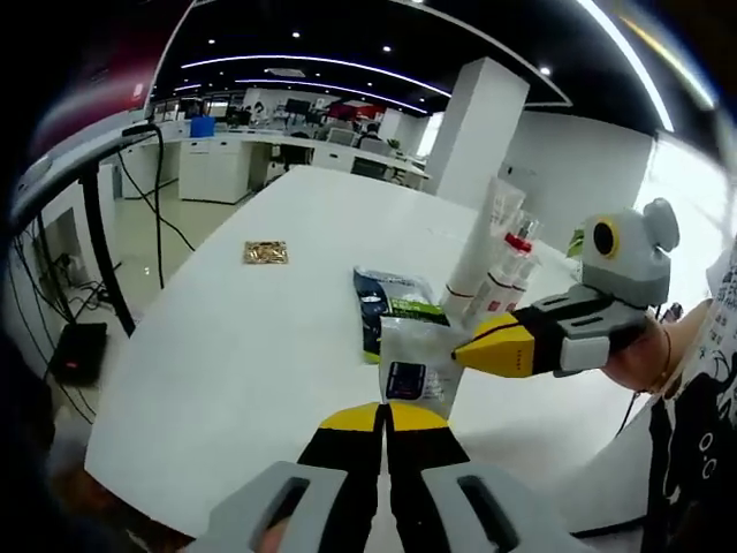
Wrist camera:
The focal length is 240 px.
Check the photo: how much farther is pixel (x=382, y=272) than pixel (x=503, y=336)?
The depth of pixel (x=382, y=272) exceeds that of pixel (x=503, y=336) by 9.4 inches.
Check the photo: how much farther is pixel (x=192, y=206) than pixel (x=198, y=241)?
The depth of pixel (x=192, y=206) exceeds that of pixel (x=198, y=241) by 16.5 inches.
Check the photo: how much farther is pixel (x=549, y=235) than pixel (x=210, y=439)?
The depth of pixel (x=549, y=235) exceeds that of pixel (x=210, y=439) by 81.6 inches.
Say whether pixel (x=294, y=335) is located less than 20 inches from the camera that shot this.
yes
